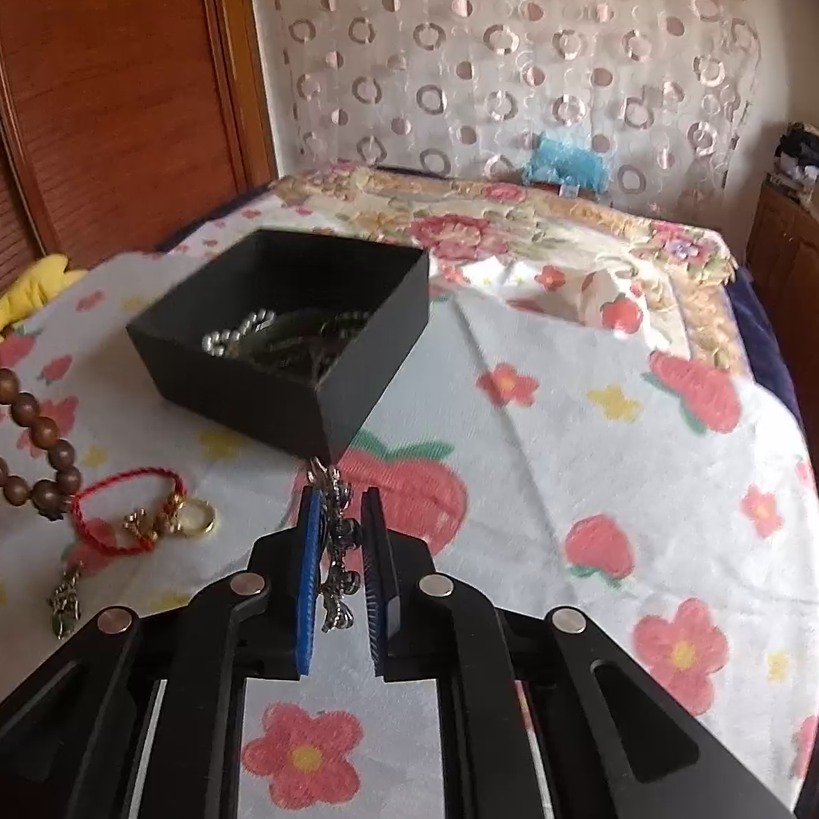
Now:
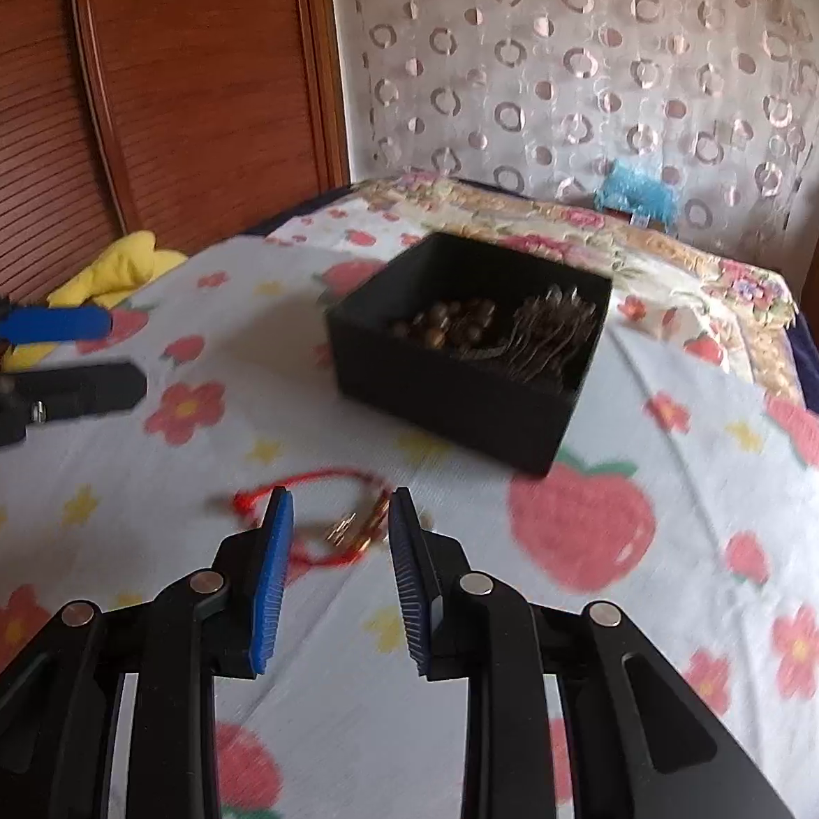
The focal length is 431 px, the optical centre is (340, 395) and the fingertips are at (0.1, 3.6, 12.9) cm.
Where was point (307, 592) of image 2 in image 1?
[110, 580]
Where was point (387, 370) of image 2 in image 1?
[180, 375]
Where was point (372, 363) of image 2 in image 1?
[171, 368]
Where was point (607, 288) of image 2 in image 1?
[411, 263]
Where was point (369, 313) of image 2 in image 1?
[172, 323]
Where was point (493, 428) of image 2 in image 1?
[267, 421]
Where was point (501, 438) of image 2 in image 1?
[278, 430]
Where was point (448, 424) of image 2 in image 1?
[237, 421]
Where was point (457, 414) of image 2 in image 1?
[238, 410]
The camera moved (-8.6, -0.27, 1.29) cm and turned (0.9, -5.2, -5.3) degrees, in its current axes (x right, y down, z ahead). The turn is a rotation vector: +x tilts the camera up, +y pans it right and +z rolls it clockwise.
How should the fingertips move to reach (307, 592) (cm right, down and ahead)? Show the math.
Match in image 1: (110, 580)
Lens distortion: too large to triangulate
Depth ≈ 16.4 cm
Right of the camera ≈ -1.4 cm
Down from the camera ≈ 8.1 cm
From the fingertips = (right, down, depth) − fingertips = (-1.4, 8.1, 16.4) − (0.1, 3.6, 12.9) = (-1.5, 4.5, 3.5) cm
Between the fingers? no
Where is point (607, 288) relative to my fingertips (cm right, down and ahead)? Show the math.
Match in image 1: (411, 263)
Lens distortion: too large to triangulate
Depth ≈ 21.4 cm
Right of the camera ≈ 15.8 cm
Down from the camera ≈ -6.3 cm
From the fingertips = (right, down, depth) − fingertips = (15.8, -6.3, 21.4) − (0.1, 3.6, 12.9) = (15.7, -9.9, 8.5) cm
Between the fingers? no
